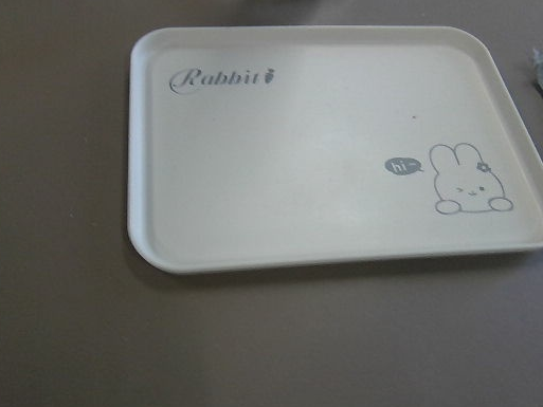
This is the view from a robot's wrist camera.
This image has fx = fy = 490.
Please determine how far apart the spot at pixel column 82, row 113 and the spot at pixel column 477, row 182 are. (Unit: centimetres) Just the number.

30.9

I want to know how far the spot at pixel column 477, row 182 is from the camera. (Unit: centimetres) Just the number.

38.0

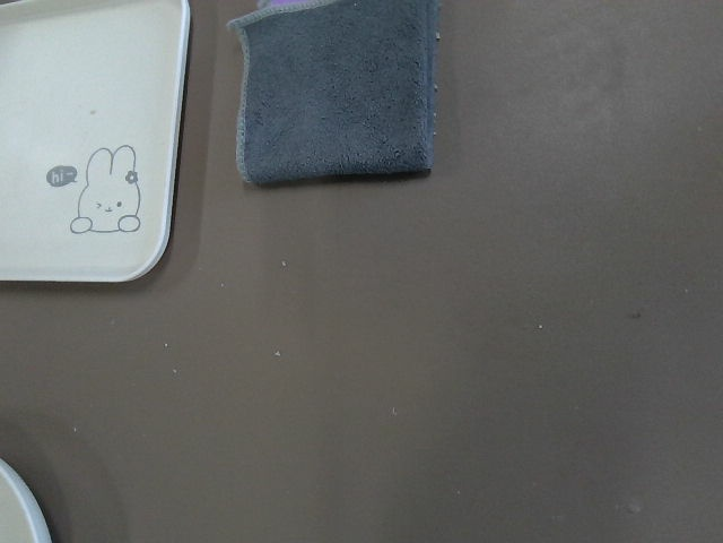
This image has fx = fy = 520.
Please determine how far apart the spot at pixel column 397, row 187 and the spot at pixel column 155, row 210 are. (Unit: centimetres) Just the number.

16.9

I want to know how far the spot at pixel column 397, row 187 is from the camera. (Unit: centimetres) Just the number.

31.4

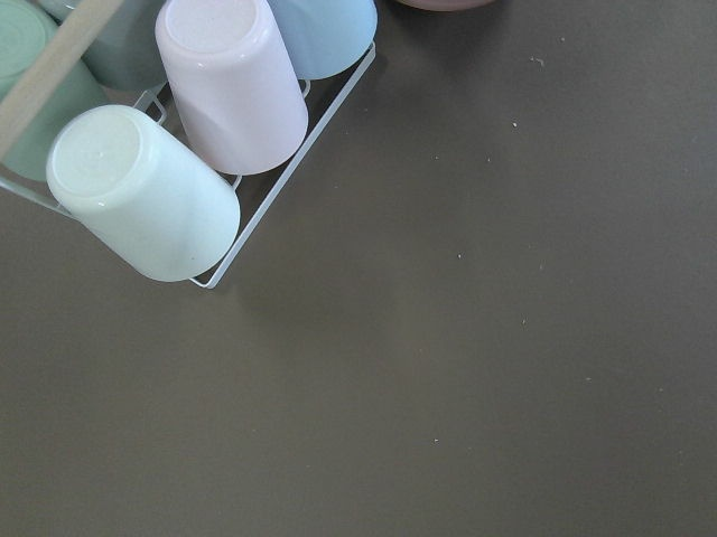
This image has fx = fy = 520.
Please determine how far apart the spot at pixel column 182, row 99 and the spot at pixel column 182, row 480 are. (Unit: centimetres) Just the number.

26.7

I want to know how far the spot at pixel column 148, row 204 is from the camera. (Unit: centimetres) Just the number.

25.4

